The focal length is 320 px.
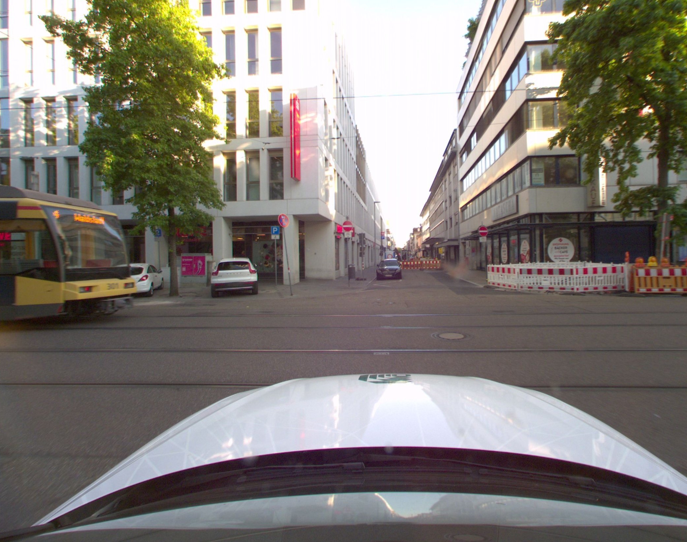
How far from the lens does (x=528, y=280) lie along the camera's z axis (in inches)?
571

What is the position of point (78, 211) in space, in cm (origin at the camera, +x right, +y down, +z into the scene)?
(-635, -147, 850)

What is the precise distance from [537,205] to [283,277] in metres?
16.0

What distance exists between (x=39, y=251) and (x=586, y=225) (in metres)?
23.1

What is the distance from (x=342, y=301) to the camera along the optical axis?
38.5 ft

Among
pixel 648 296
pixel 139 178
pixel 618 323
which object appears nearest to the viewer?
pixel 618 323

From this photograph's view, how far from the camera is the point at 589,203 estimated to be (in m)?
15.1

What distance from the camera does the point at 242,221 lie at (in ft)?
72.3

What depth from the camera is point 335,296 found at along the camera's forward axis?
13156 millimetres

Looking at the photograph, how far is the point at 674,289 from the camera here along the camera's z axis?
1011cm

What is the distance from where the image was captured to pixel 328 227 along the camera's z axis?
21001mm

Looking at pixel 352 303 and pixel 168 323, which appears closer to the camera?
pixel 168 323

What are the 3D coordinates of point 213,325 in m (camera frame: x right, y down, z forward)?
(-2.98, 1.24, 7.96)

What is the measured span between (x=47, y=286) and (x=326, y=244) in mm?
14317

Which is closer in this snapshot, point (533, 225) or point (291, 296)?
point (291, 296)

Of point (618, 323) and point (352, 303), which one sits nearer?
point (618, 323)

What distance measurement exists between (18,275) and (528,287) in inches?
617

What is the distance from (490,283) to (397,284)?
504 centimetres

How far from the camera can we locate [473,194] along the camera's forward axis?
28.2m

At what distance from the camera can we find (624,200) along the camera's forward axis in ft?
39.8

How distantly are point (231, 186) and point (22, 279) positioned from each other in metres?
15.1

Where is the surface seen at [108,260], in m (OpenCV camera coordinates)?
(-6.91, -0.35, 10.42)

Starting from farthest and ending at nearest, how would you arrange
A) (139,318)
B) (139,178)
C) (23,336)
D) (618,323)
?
(139,178)
(139,318)
(23,336)
(618,323)
